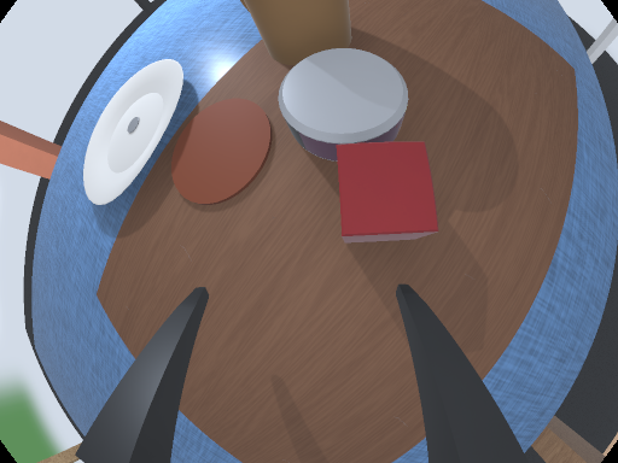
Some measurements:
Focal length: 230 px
Query: Is the plate at 123,145 on the left or right of the gripper as seen in the photo?
Result: Left
Query: gripper has to go right for the coaster at 221,151? (Y/N)
Result: N
Query: Does the coin at 133,124 lie left or right of the jaws?
Result: Left
